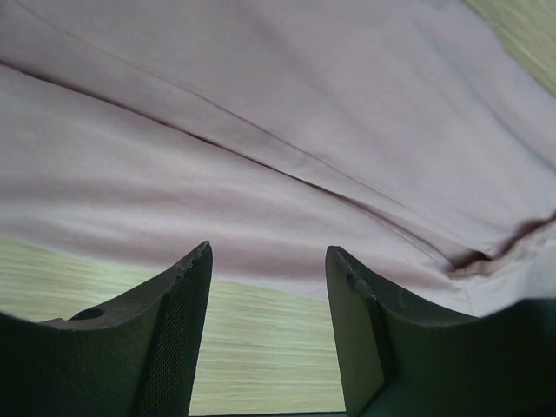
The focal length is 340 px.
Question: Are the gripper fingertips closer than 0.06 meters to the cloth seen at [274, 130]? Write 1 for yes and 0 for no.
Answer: 0

